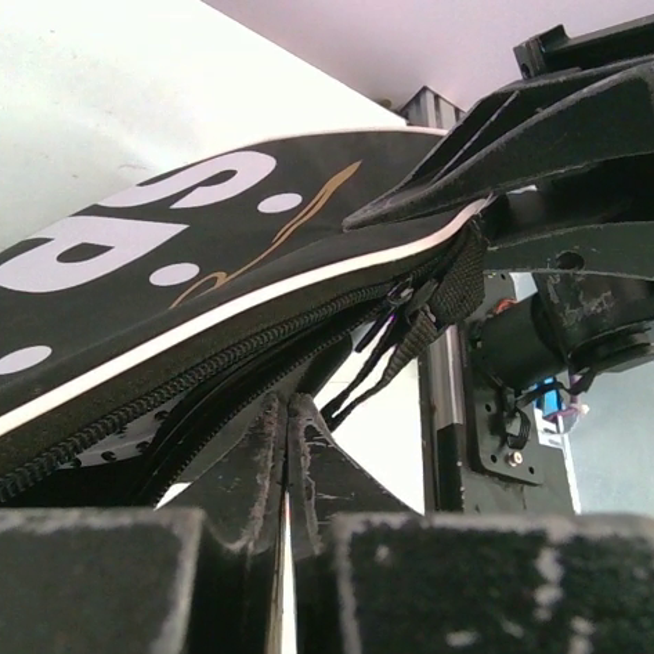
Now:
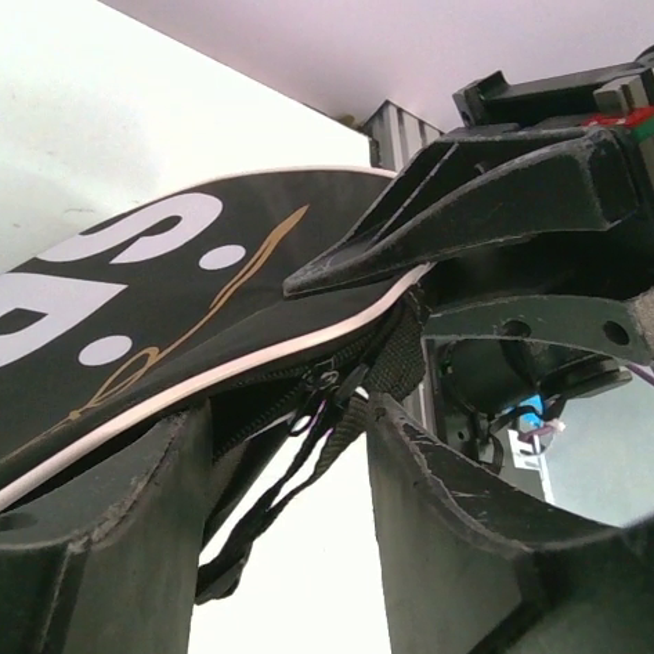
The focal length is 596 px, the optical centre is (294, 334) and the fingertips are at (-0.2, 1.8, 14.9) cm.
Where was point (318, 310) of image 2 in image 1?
[387, 235]
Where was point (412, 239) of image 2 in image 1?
[475, 174]
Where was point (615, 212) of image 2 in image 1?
out of view
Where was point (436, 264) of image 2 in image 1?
[497, 198]
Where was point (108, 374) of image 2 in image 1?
[180, 291]
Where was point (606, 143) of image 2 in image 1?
out of view
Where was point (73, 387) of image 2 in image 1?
[147, 301]
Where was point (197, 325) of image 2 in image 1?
[261, 255]
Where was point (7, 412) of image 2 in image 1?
[87, 319]
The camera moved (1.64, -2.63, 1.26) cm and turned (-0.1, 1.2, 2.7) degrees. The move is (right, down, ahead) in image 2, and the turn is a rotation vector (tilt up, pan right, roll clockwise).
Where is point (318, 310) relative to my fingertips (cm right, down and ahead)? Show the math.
Same point in image 1: (387, 235)
Lens distortion: small
Corrected for the turn = (387, 235) rotated by (0.1, -1.2, -2.7) degrees = (370, 230)
Parallax in y = 230 − 310 = -80 px
Pixels from centre = 230 − 334 = -104 px
Depth = (focal length × move down − pixels from centre × move ahead) / parallax = (596 × (-2.63) − (-104) × 1.26) / (-80) = (-1567.48 − (-131.04)) / (-80) = -1436.44 / (-80) = 18.0 cm
Right of the camera = (x − centre x) × depth / focal length = (318 − 294) × 18.0 / 596 = 0.7 cm
Down from the camera = (y − centre y) × depth / focal length = (310 − 334) × 18.0 / 596 = -0.7 cm
From the fingertips = (right, down, depth) − fingertips = (0.7, -0.7, 18.0) − (-0.2, 1.8, 14.9) = (0.9, -2.5, 3.1) cm
Between the fingers? no
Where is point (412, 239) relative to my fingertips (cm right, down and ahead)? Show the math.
Same point in image 1: (475, 174)
Lens distortion: small
Corrected for the turn = (475, 174) rotated by (0.1, -1.2, -2.7) degrees = (454, 166)
Parallax in y = 166 − 239 = -73 px
Pixels from centre = 166 − 334 = -168 px
Depth = (focal length × move down − pixels from centre × move ahead) / parallax = (596 × (-2.63) − (-168) × 1.26) / (-73) = (-1567.48 − (-211.68)) / (-73) = -1355.8 / (-73) = 18.6 cm
Right of the camera = (x − centre x) × depth / focal length = (412 − 294) × 18.6 / 596 = 3.7 cm
Down from the camera = (y − centre y) × depth / focal length = (239 − 334) × 18.6 / 596 = -3.0 cm
From the fingertips = (right, down, depth) − fingertips = (3.7, -3.0, 18.6) − (-0.2, 1.8, 14.9) = (3.9, -4.8, 3.7) cm
Between the fingers? no
